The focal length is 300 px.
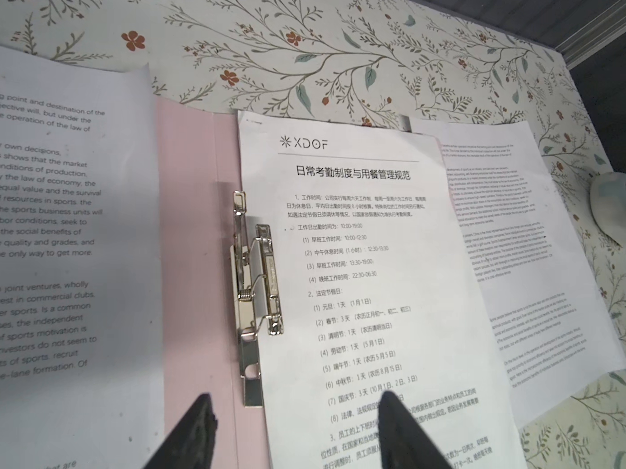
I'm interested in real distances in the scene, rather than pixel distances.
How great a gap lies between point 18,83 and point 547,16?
0.76m

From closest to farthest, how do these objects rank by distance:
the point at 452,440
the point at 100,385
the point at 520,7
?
the point at 100,385, the point at 452,440, the point at 520,7

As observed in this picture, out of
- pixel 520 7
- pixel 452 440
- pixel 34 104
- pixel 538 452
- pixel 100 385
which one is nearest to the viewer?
pixel 100 385

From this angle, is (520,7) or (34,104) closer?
(34,104)

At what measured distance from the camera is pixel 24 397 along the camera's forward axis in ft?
0.47

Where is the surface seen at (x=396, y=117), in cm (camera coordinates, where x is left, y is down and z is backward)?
(-9.0, -11.9, -33.7)

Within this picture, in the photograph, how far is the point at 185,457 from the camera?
68mm

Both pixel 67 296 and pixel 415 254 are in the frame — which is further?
pixel 415 254

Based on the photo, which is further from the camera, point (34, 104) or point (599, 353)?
point (599, 353)

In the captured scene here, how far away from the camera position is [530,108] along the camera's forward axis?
47.8cm

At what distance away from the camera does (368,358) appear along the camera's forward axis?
0.23 m

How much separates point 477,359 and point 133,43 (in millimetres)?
376

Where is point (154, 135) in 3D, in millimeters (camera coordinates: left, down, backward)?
(113, -66, -210)

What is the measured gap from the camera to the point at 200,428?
0.08 meters

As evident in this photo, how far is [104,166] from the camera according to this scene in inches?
7.48

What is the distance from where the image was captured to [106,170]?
19.0 cm

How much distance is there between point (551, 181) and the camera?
440mm

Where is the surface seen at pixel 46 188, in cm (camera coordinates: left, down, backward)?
(16.0, -2.6, -17.2)

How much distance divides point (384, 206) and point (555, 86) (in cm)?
47.9

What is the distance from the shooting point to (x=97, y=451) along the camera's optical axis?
0.15 meters

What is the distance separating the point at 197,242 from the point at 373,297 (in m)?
0.14

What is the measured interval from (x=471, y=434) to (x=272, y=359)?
0.18 m

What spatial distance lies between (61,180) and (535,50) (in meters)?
0.70
